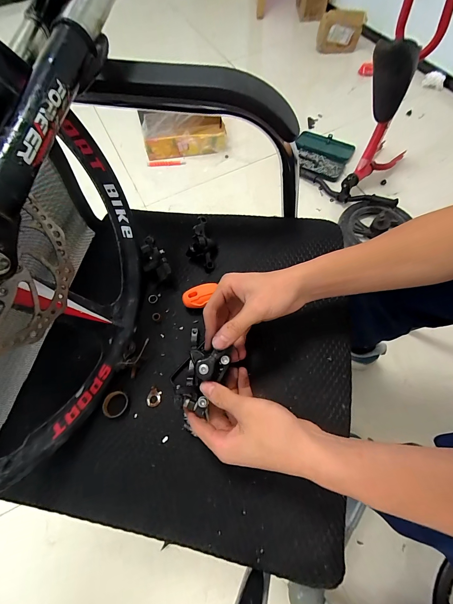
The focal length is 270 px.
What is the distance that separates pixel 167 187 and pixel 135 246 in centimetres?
91.1

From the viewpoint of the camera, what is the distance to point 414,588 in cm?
57.6

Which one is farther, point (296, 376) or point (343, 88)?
point (343, 88)

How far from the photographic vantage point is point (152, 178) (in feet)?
3.88

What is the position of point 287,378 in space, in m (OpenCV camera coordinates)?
(0.079, 0.099, 0.353)

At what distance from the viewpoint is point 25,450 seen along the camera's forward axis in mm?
282

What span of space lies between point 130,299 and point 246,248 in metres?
0.20

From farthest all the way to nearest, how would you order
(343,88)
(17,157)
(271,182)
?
(343,88) > (271,182) > (17,157)

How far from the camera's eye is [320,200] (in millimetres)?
1075

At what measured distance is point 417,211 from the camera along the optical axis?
3.368 ft

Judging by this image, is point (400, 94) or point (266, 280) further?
point (400, 94)

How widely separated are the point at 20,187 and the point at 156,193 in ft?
3.46

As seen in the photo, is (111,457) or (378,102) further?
(378,102)

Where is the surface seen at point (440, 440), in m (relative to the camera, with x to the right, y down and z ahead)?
(0.261, 0.170, 0.333)

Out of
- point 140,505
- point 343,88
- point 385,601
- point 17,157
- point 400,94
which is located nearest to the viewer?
point 17,157

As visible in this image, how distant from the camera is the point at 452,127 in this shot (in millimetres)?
1179

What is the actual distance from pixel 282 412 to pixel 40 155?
0.975 ft

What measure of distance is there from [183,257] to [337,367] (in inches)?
11.31

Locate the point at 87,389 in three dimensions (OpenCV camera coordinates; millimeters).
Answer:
(-179, 112, 351)

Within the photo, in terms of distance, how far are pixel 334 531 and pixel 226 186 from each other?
3.727 ft

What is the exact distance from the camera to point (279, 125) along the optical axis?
330mm

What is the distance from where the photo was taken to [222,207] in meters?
1.14

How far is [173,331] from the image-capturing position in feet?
1.31
